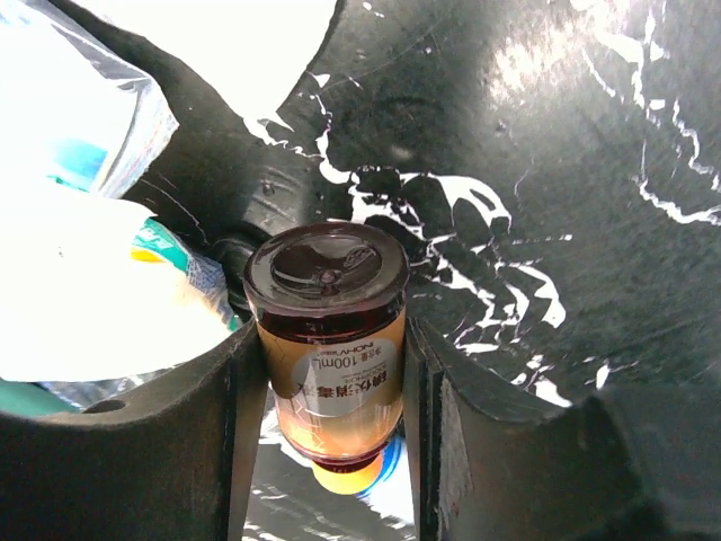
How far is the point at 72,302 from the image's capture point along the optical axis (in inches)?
4.19

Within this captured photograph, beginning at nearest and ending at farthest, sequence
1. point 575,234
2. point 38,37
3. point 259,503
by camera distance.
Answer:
point 38,37
point 575,234
point 259,503

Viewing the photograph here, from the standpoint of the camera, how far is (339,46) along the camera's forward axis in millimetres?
119

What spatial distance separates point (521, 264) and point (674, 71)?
69 mm

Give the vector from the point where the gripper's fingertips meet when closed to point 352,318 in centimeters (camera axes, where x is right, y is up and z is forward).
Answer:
(0.6, 0.6, -3.9)

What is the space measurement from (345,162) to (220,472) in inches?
3.70

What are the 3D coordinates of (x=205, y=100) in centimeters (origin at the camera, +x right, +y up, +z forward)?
(-4.7, 5.2, 13.2)

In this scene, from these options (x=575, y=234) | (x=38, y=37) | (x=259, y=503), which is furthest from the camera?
(x=259, y=503)

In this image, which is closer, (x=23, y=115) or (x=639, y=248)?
(x=23, y=115)

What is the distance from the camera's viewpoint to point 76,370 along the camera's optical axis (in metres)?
0.13

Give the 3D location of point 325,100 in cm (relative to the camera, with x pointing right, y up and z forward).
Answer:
(-1.1, 5.0, 12.8)

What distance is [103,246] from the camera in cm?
8.9

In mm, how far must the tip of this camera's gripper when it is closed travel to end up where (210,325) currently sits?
46

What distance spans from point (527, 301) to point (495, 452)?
12.2cm

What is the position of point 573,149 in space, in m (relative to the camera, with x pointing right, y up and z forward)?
(0.062, 0.037, 0.129)

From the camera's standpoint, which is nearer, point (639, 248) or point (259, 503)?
point (639, 248)

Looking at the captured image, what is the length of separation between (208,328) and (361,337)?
6.9 centimetres

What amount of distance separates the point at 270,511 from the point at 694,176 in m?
0.30

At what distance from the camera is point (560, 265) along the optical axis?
15.4cm

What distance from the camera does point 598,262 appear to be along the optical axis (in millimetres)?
152

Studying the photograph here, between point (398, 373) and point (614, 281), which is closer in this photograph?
point (398, 373)

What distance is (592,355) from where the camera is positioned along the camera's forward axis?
17.9 centimetres

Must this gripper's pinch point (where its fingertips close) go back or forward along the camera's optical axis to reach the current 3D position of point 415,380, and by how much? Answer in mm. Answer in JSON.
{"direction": "back", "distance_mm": 37}

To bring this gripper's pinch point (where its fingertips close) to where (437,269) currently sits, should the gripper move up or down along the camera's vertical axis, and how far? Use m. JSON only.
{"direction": "up", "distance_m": 0.018}

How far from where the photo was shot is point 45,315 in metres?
0.11

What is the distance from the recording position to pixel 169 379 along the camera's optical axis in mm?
88

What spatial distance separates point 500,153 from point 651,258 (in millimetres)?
66
